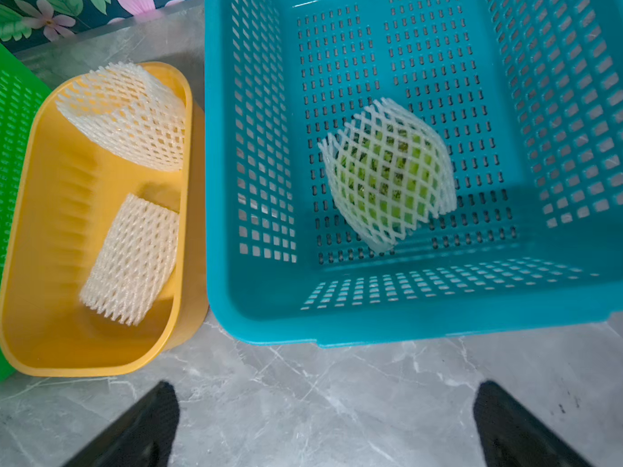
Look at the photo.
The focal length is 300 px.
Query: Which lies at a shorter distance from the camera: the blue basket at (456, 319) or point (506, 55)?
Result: It's the blue basket at (456, 319).
